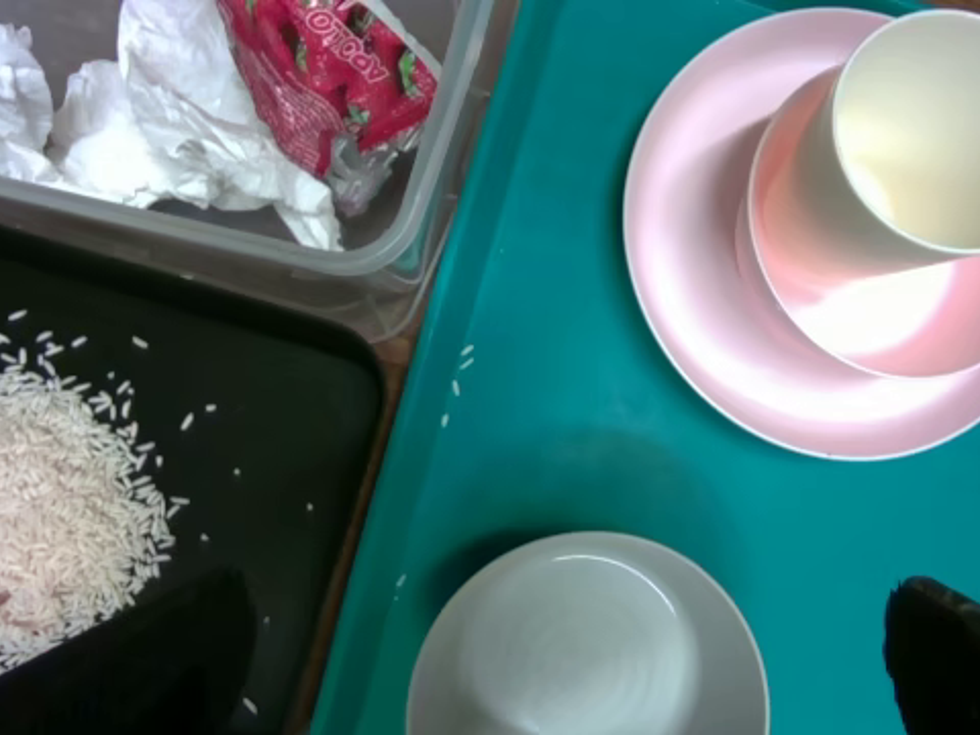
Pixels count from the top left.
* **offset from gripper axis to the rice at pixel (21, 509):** Left 20.1 cm, down 7.9 cm
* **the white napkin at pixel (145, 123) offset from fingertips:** Left 14.6 cm, up 4.8 cm, forward 16.7 cm
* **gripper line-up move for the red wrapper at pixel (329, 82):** Left 7.9 cm, up 6.1 cm
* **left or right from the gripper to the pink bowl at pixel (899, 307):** Right
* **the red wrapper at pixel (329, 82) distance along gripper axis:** 16.1 cm
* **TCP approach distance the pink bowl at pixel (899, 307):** 19.3 cm
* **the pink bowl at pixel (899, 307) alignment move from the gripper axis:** Right 13.8 cm, down 2.8 cm
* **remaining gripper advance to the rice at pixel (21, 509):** 12.1 cm
